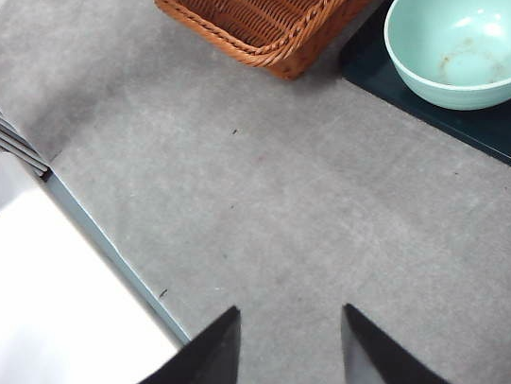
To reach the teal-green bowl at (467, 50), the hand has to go right.
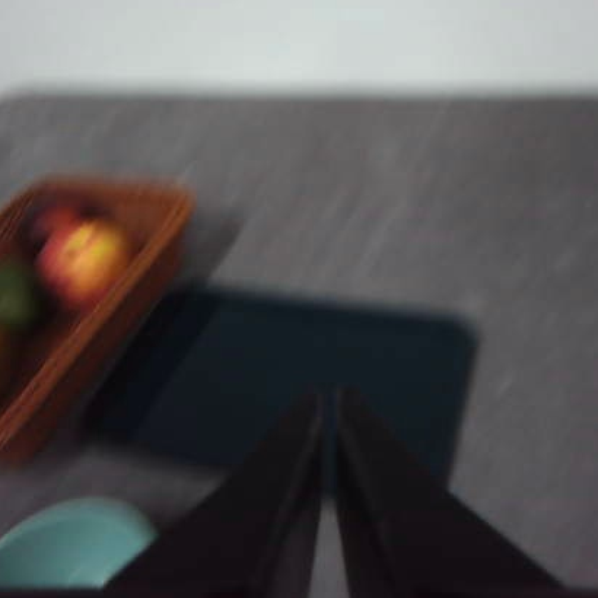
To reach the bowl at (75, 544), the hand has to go left.
